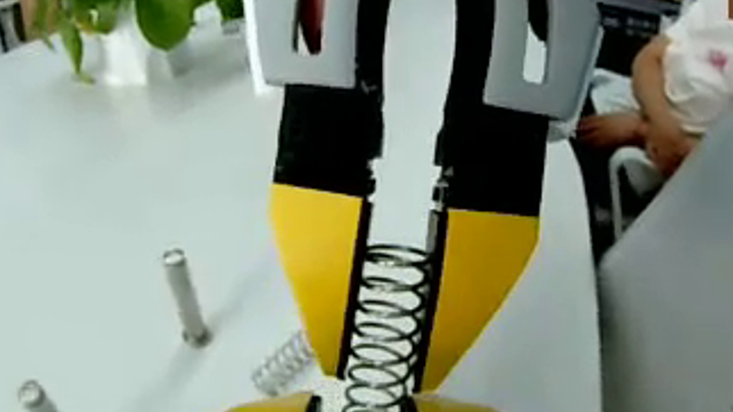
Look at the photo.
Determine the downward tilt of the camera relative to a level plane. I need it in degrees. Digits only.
33

